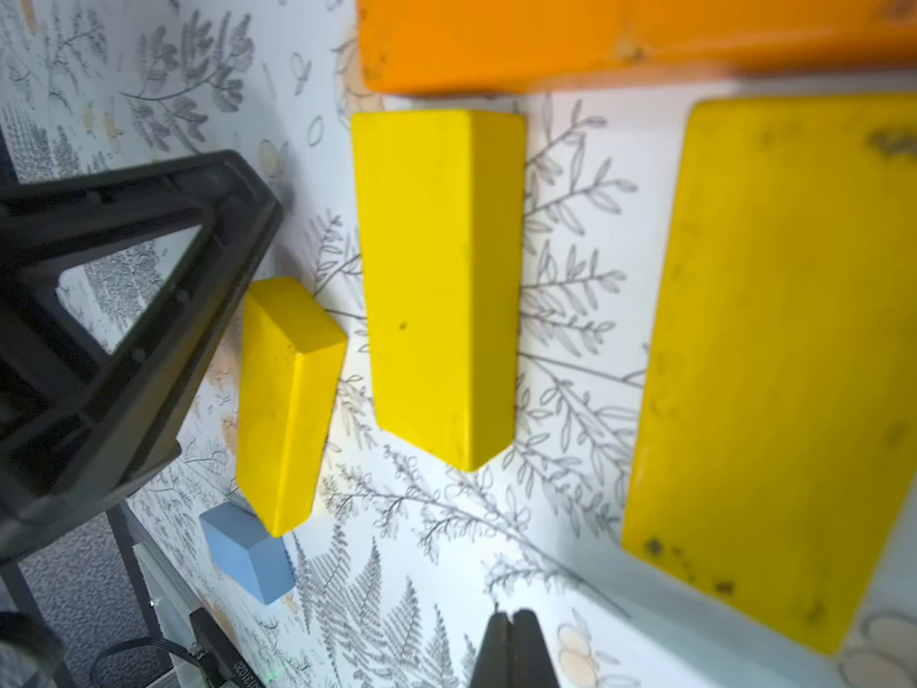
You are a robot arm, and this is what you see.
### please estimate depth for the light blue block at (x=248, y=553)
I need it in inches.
7.7 in.

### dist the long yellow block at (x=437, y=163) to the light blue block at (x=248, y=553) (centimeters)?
Roughly 18.8 cm.

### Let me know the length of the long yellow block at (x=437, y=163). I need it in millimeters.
I'd guess 56 mm.

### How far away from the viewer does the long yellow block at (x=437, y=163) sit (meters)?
Estimated at 0.070 m.

